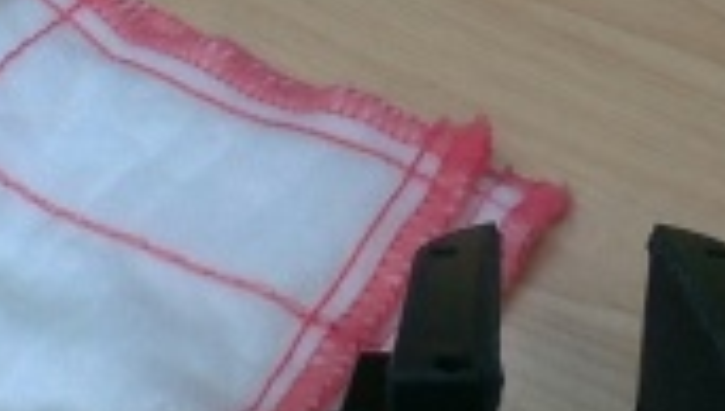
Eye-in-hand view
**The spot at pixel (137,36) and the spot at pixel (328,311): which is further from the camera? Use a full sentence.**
Depth comparison of the spot at pixel (137,36) and the spot at pixel (328,311): the farther is the spot at pixel (137,36).

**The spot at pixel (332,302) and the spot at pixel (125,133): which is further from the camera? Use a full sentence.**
Depth comparison of the spot at pixel (332,302) and the spot at pixel (125,133): the farther is the spot at pixel (125,133).

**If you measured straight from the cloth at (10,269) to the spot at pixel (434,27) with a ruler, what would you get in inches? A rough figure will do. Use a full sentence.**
Going straight from the cloth at (10,269) to the spot at pixel (434,27) covers 4 in.

